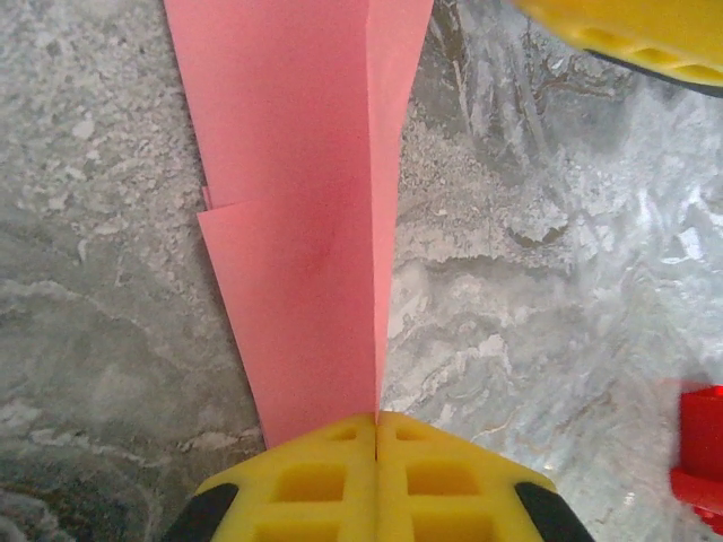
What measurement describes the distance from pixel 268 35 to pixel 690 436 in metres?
0.279

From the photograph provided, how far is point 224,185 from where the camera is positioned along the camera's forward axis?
89 mm

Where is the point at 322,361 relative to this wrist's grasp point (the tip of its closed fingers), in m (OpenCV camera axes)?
(-0.011, -0.015, 0.005)

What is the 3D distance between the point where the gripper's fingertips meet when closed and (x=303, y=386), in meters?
0.019

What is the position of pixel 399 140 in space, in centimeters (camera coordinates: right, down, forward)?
(0.9, -3.6, 12.1)

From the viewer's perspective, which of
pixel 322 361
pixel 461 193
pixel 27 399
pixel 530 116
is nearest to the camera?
pixel 27 399

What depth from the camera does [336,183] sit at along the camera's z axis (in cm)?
10.1

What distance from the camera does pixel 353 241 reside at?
102 millimetres

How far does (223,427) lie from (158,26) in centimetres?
8.0

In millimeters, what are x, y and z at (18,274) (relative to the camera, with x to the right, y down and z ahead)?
(-56, 1, 70)

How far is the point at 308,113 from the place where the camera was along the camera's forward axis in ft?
0.326

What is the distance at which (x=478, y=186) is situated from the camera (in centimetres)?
14.2

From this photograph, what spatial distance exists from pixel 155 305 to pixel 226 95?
4.4 cm

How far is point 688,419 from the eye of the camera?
0.239m

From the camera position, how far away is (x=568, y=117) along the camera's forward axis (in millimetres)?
178

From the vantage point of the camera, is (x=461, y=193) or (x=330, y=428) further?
(x=461, y=193)

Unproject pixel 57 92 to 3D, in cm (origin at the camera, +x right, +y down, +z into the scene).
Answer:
(-5.3, -3.0, 7.4)

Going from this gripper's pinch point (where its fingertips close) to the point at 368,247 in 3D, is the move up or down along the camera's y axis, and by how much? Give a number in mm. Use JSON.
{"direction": "up", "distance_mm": 41}

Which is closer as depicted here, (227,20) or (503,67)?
(227,20)

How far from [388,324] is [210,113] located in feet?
0.206

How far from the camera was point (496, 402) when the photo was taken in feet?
0.471

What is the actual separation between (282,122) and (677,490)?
0.268 metres

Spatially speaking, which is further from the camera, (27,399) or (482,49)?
(482,49)

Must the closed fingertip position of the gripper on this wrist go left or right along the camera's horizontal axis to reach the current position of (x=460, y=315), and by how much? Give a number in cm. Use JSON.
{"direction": "right", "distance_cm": 2.7}

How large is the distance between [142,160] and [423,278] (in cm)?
7.5

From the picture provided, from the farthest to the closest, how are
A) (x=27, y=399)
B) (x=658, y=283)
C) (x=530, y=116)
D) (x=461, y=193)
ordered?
1. (x=658, y=283)
2. (x=530, y=116)
3. (x=461, y=193)
4. (x=27, y=399)

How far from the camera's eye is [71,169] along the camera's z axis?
7.5cm
